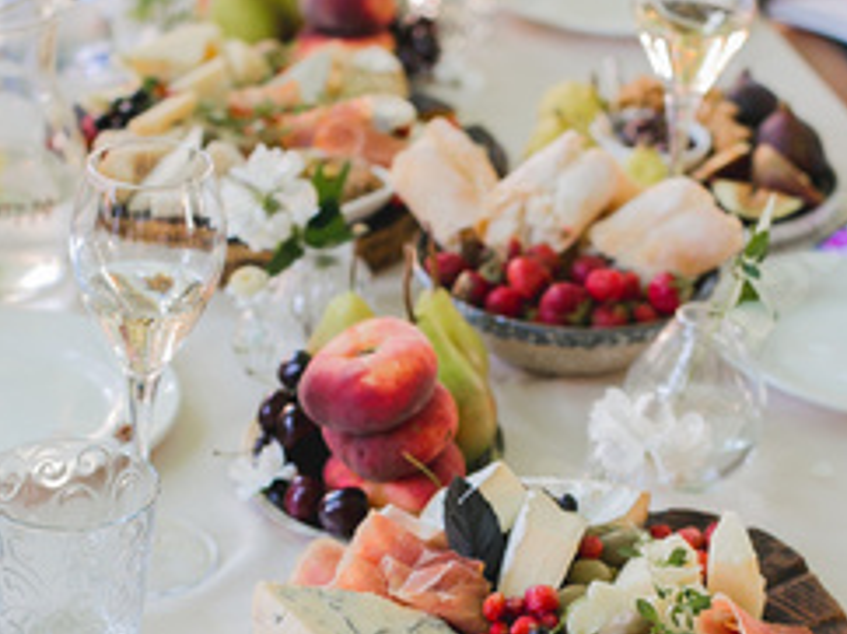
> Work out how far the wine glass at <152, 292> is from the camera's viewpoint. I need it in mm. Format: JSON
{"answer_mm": 1554}
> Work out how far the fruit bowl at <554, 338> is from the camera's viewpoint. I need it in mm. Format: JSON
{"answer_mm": 1809}
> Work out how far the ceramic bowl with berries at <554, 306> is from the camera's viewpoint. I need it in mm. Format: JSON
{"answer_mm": 1812}
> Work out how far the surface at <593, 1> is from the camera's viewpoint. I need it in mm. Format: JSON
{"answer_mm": 2455}
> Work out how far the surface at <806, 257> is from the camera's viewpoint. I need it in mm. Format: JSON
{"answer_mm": 1984}
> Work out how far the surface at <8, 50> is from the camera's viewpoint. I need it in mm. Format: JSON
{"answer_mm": 1900}
